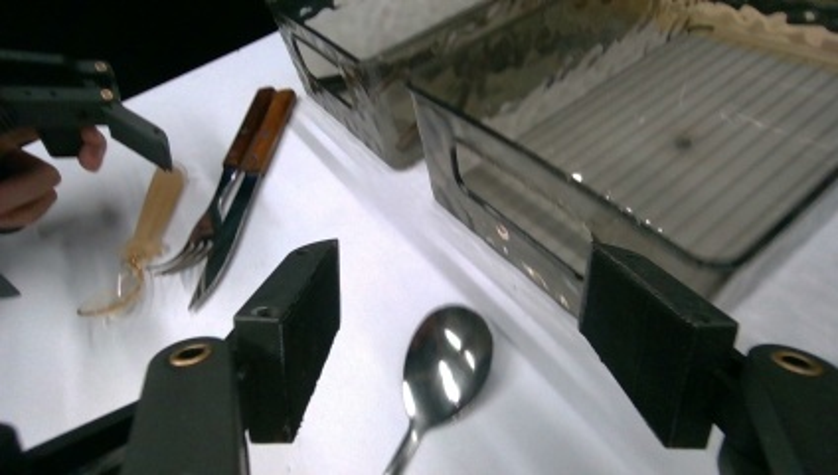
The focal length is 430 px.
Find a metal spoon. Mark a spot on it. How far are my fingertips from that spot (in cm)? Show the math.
Where the fingertips would meet: at (452, 262), depth ~ 11.2 cm
Metal spoon: at (449, 351), depth ~ 17.5 cm
Forward = object depth - fingertip depth = 17.5 - 11.2 = 6.3 cm
Right of the fingertips ~ 0.4 cm
Down from the fingertips ~ 4.0 cm
Distance = sqrt(forward**2 + right**2 + down**2) = sqrt(6.3**2 + 0.4**2 + 4.0**2) = 7.5 cm
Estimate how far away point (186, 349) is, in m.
0.07
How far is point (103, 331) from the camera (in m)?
0.24
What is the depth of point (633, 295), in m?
0.08
